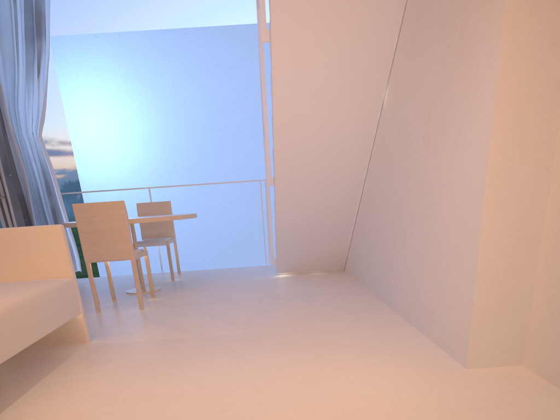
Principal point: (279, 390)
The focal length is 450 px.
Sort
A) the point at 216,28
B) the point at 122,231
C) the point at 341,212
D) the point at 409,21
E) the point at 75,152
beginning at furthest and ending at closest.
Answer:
the point at 75,152, the point at 216,28, the point at 341,212, the point at 122,231, the point at 409,21

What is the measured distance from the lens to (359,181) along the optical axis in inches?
71.5

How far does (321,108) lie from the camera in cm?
149

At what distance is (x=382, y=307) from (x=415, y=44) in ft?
2.44

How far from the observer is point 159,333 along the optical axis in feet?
4.80

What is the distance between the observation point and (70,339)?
54.8 inches

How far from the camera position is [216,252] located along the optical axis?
8623 millimetres

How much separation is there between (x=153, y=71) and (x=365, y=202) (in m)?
7.62

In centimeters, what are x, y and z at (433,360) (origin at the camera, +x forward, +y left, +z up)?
(107, -37, 7)

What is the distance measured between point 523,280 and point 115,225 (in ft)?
4.64

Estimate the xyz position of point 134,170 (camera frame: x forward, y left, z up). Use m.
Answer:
(8.02, 2.60, 3.93)

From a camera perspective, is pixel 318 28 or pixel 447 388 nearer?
pixel 447 388

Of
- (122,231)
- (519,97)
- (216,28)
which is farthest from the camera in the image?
(216,28)

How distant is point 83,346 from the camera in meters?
1.37

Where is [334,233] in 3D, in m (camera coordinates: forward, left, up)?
(2.12, -0.26, 0.74)

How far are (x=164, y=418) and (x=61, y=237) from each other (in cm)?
75

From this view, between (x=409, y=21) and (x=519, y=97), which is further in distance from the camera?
(x=409, y=21)

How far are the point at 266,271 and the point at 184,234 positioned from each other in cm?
652

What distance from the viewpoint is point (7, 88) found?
231cm

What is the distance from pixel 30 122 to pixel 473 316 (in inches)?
101

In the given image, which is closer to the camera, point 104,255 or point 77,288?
point 77,288

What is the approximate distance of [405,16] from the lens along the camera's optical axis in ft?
4.02

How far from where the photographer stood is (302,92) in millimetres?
1427
